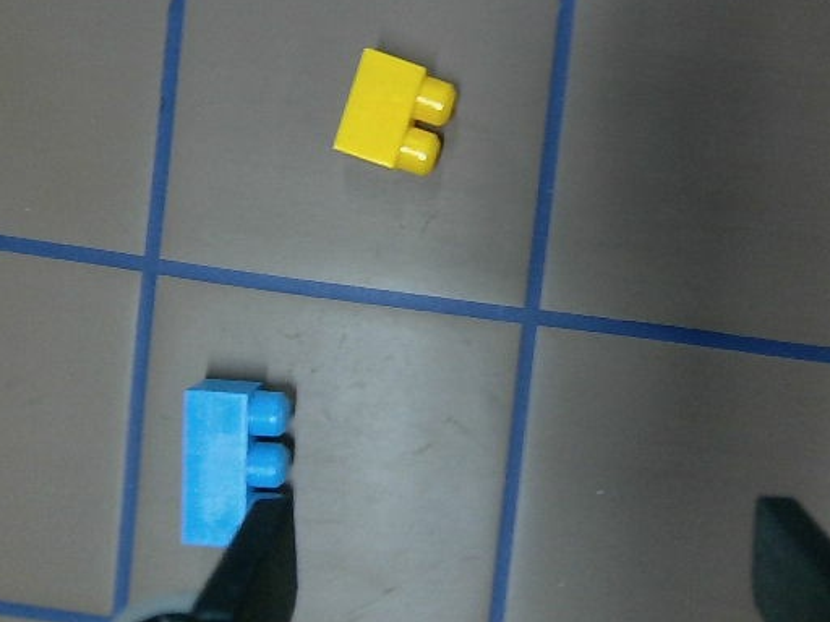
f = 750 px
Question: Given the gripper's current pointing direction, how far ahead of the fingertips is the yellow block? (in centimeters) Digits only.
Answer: 29.1

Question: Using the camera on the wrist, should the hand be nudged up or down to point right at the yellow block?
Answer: up

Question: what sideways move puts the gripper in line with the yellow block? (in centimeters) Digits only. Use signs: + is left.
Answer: 6.0

